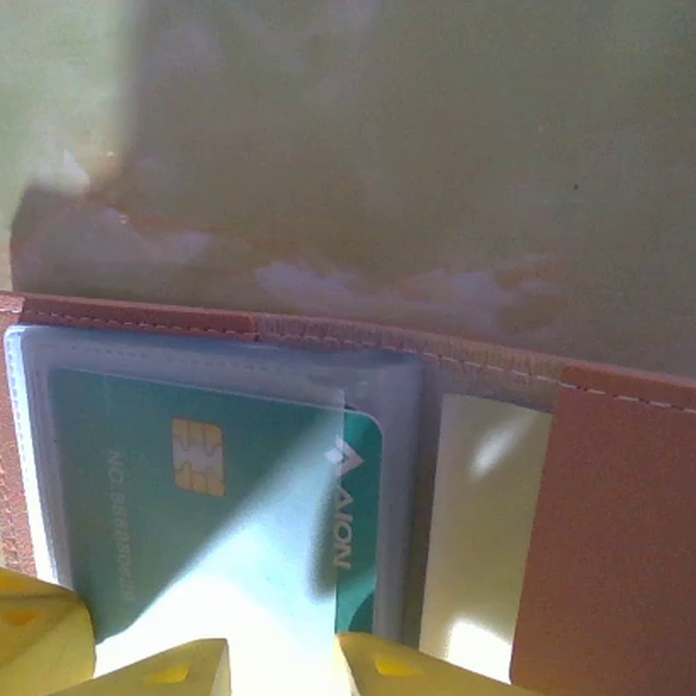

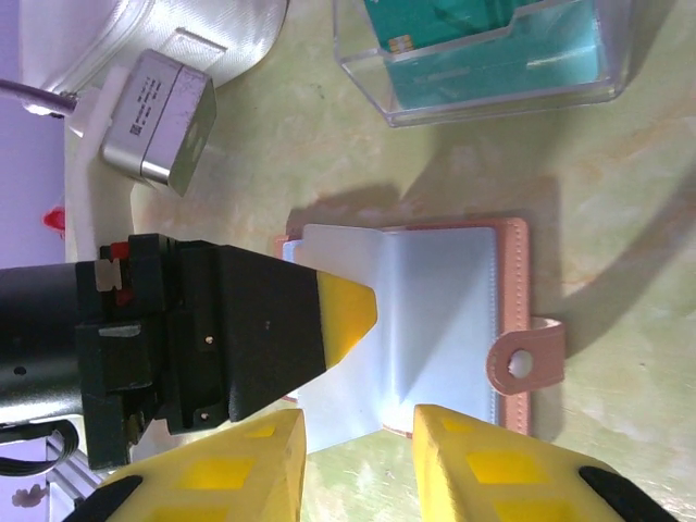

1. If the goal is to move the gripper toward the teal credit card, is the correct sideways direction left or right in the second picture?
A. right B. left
A
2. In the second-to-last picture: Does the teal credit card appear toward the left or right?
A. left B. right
A
